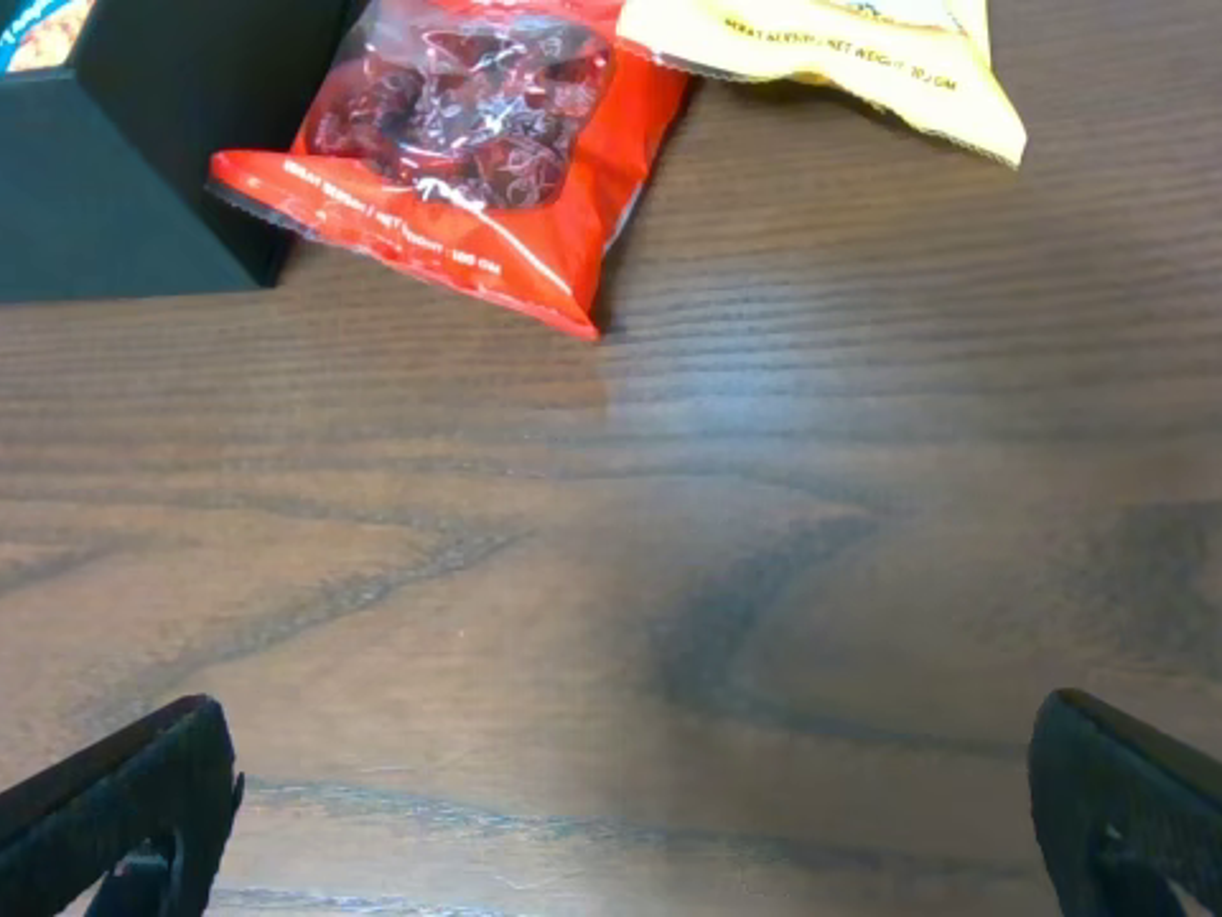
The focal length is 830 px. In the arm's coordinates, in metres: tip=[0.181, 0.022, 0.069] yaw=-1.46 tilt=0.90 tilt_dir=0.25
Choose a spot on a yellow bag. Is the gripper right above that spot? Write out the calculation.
Yellow bag: pixel (894, 49)
Going straight down, the gripper lands at: (687, 804)
Gap right in the image ≈ 0.061 m
Gap up in the image ≈ 0.174 m
Image right, in the arm's axes = (cos(yaw), sin(yaw)) = (cos(-1.46), sin(-1.46)) = (0.111, -0.994)
Image up, in the arm's axes = (-sin(yaw), cos(yaw)) = (0.994, 0.111)
Move = gap right · image right + gap up · image up = 0.061 · (0.111, -0.994) + 0.174 · (0.994, 0.111) = (0.180, -0.041) m
Goal = tip + move = (0.181, 0.022) + (0.180, -0.041) = (0.361, -0.019) m
Length of the move = √(0.180² + (-0.041)²) = 0.185 m
Lined up (within 0.02 m)? 0.185 ≥ 0.02, so no
